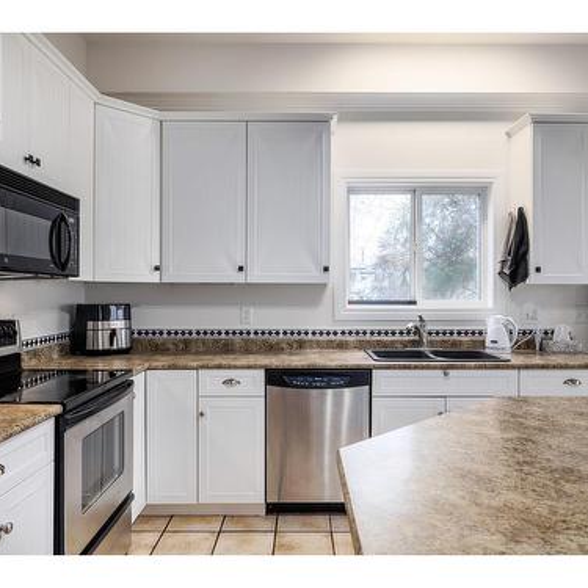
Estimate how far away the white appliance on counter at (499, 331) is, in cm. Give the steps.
Edges: (501, 315), (501, 353)
Real size ≈ 25.0 cm
Size in the image = 353 - 315 = 38 px
Focal length ≈ 510 px
Distance from the camera = focal length × real size / size in the image = 510 × 25.0 / 38 = 335.5 cm
